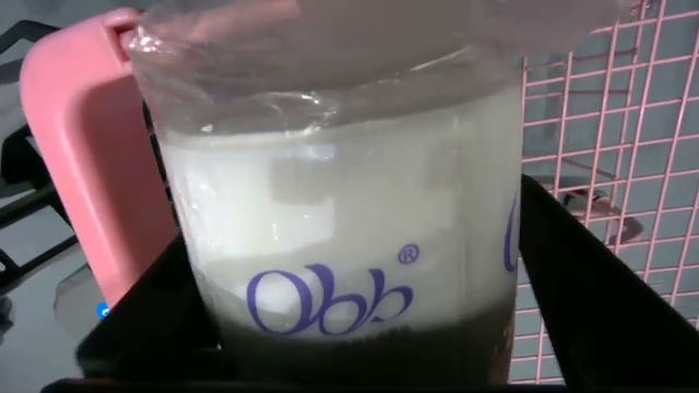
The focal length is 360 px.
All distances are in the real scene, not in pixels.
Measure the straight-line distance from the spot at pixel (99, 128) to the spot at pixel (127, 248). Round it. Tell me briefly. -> Roughly 4 centimeters in a straight line.
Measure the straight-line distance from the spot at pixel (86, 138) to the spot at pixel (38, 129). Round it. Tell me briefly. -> Roughly 1 centimeter in a straight line.
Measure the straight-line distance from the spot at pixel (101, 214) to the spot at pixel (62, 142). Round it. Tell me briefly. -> Roughly 2 centimeters in a straight line.
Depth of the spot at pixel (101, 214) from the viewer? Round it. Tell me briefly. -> Depth: 11 centimeters.
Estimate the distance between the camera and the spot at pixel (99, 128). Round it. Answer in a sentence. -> It's 11 centimeters away.
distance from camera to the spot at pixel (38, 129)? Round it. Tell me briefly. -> Somewhere near 10 centimeters.
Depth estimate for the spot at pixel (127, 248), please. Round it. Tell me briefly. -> Looks like 12 centimeters.
